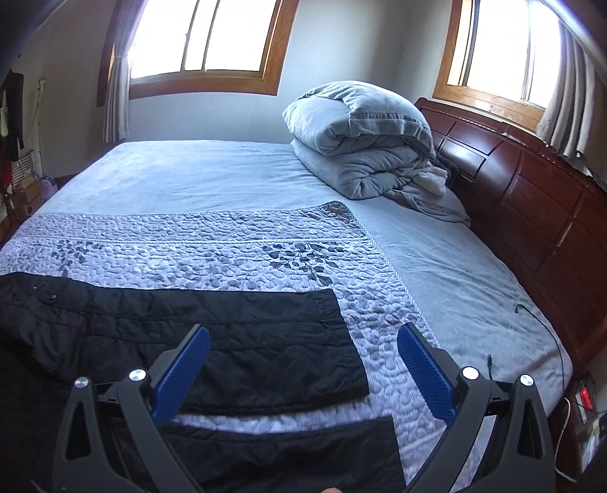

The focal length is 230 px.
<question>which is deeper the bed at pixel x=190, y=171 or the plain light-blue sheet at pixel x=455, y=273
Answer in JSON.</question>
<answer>{"value": "bed"}</answer>
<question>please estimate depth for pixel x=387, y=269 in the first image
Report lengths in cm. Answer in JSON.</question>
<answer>{"value_cm": 54.9}</answer>
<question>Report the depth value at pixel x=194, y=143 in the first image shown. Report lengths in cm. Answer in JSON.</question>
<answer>{"value_cm": 114.8}</answer>
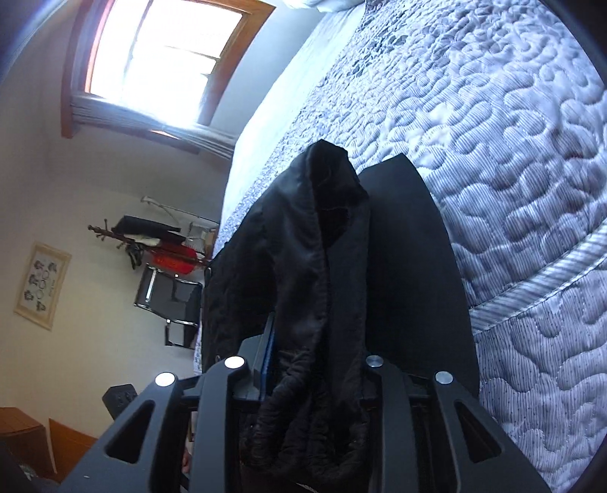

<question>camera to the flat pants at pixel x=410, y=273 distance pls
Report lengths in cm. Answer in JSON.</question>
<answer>{"value_cm": 10.7}</answer>
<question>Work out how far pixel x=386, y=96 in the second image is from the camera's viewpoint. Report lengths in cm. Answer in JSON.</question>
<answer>{"value_cm": 21.4}</answer>
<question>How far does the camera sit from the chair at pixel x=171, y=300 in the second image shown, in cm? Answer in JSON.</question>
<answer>{"value_cm": 202.3}</answer>
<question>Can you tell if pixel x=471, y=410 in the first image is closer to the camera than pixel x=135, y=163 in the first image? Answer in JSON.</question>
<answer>{"value": true}</answer>
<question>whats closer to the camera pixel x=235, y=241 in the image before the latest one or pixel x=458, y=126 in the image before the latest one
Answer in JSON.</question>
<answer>{"value": "pixel x=235, y=241 in the image before the latest one"}</answer>
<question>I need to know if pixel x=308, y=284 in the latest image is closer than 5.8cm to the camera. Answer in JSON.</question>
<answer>{"value": false}</answer>
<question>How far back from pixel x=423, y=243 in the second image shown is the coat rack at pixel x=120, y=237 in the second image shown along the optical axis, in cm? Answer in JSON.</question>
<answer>{"value_cm": 176.4}</answer>
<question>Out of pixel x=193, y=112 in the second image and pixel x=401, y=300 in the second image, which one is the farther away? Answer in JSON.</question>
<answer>{"value": "pixel x=193, y=112 in the second image"}</answer>
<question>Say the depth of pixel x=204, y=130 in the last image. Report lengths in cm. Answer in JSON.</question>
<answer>{"value_cm": 181.2}</answer>
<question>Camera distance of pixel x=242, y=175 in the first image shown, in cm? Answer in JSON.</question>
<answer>{"value_cm": 89.5}</answer>
